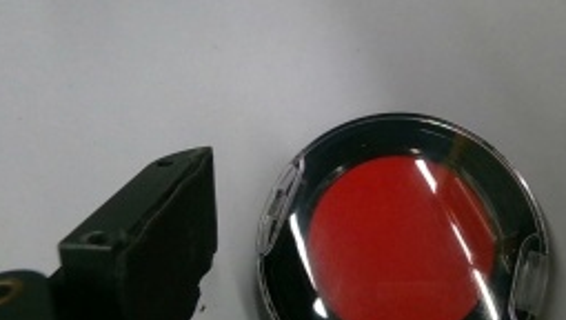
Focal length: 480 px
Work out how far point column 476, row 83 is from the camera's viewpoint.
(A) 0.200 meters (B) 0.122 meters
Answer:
(B)
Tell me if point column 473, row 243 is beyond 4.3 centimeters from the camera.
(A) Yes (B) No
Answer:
(A)
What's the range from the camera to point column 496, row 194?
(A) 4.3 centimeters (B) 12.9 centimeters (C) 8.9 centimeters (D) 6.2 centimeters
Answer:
(C)
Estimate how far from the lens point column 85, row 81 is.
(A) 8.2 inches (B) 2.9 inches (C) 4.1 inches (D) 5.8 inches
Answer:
(D)
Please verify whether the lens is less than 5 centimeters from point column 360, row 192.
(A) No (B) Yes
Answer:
(A)
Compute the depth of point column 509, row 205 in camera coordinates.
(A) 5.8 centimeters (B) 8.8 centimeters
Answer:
(B)
